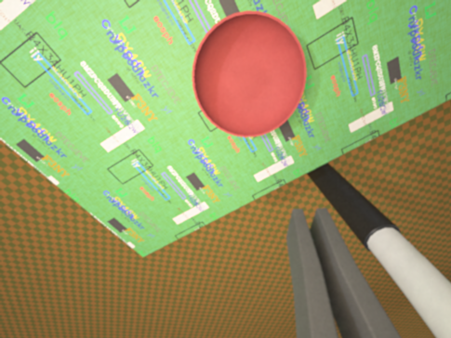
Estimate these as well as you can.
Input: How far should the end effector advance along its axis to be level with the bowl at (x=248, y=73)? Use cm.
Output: 30.1 cm
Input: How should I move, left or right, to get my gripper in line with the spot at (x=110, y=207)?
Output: left
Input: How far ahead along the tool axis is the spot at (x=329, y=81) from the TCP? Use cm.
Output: 31.1 cm
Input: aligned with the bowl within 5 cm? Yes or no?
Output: yes
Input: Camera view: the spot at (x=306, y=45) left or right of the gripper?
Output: right
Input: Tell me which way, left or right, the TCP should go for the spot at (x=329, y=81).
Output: right
